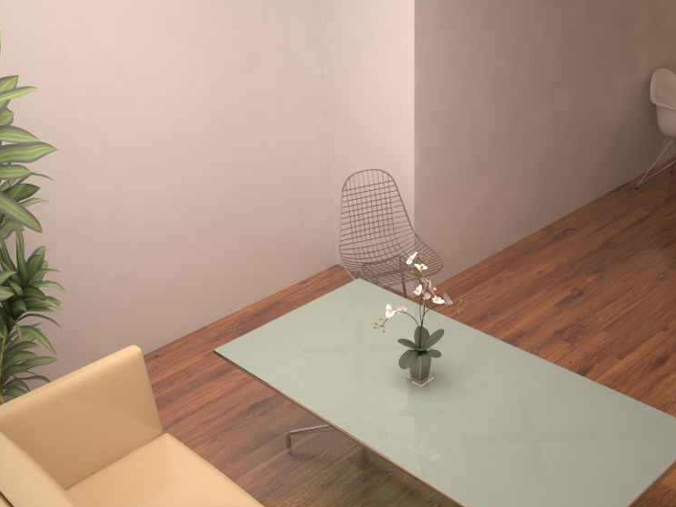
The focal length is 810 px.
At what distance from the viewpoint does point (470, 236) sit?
537 cm

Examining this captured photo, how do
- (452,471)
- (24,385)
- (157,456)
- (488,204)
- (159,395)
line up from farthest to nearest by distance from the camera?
1. (488,204)
2. (159,395)
3. (24,385)
4. (157,456)
5. (452,471)

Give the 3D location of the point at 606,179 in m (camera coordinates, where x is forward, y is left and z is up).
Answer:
(6.42, -2.09, 0.57)

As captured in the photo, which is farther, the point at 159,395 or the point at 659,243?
the point at 659,243

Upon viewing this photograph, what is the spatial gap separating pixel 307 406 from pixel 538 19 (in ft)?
10.3

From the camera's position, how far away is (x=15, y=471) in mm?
2539

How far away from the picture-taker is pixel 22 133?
2.94 m

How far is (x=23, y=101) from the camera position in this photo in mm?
3830

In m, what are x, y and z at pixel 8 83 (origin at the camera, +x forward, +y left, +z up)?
(3.16, 1.24, 0.63)

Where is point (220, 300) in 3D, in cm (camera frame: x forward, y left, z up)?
(497, 72, -29)

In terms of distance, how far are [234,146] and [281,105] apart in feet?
1.31

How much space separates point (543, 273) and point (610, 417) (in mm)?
2359

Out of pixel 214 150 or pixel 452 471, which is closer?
pixel 452 471

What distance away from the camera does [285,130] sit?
195 inches

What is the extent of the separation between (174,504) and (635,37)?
4.85 metres

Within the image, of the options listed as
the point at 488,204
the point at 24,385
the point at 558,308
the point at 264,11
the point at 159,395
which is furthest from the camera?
the point at 488,204

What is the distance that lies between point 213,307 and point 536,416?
2.43 meters

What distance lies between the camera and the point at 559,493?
2.70 meters

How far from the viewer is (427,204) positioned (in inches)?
195

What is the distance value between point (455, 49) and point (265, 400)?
223 centimetres

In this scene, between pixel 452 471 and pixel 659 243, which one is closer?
pixel 452 471

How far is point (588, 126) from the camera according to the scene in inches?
236

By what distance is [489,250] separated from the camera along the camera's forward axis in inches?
220
